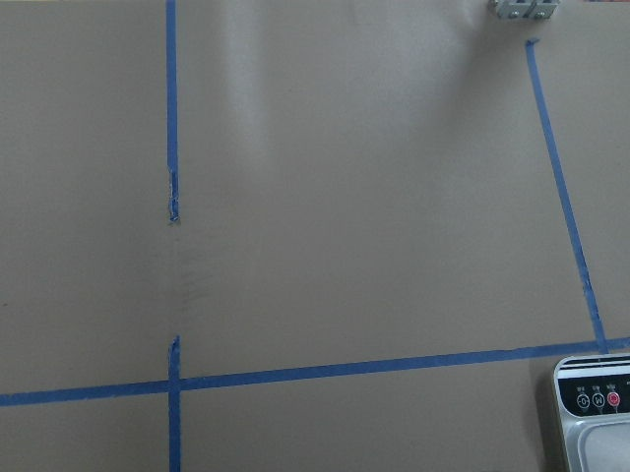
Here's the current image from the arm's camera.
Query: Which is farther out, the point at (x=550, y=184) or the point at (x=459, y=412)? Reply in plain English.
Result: the point at (x=550, y=184)
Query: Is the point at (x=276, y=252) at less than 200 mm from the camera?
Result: no
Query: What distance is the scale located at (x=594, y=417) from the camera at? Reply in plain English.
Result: 401 mm from the camera.
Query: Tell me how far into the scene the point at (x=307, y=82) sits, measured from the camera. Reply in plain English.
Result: Depth: 486 mm.
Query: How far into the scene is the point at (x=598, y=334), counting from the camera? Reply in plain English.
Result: It's about 443 mm away.
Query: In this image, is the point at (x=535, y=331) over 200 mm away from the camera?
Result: yes
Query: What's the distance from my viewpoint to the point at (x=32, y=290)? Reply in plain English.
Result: Around 406 mm.
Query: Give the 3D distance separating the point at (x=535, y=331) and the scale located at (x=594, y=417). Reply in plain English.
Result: 85 mm or so.
